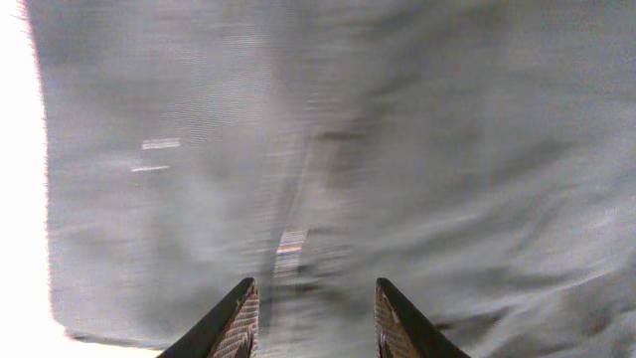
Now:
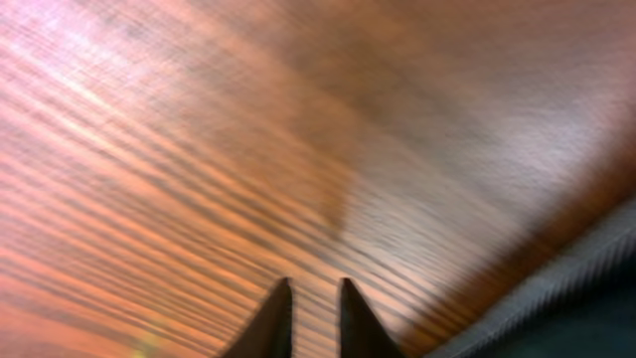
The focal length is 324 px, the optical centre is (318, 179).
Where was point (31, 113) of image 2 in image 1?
out of view
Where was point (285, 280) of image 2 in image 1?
on the gripper
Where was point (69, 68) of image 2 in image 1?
out of view
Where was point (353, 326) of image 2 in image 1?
on the gripper
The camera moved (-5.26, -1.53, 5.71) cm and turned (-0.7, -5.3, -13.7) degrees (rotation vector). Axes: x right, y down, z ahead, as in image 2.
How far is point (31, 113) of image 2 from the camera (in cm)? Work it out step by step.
Match in image 1: out of view, so can't triangulate
Depth ≈ 7.8 cm
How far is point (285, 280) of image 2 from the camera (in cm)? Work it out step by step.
Match in image 1: it moves with the camera, so can't triangulate
Depth ≈ 9.0 cm
